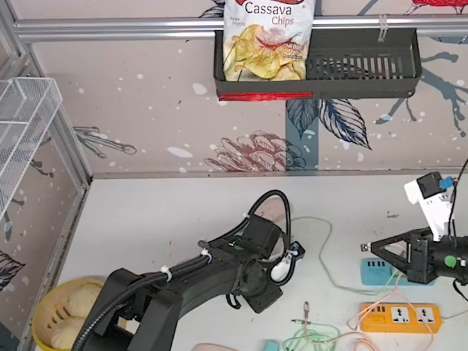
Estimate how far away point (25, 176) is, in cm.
81.1
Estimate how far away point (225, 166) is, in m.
1.261
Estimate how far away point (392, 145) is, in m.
1.221
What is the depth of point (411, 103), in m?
1.134
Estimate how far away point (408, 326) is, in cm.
92.5
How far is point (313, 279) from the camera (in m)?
1.045
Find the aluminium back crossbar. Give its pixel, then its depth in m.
(314, 22), 0.888 m
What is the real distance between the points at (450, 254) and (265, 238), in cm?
31.1
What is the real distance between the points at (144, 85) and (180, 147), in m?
0.193
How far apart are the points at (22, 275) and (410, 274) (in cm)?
83.3
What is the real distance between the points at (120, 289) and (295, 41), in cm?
57.4
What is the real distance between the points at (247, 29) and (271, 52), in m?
0.061
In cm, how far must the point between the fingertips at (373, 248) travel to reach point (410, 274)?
9.1
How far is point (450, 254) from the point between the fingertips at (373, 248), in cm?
12.5
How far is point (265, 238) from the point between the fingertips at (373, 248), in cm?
19.1
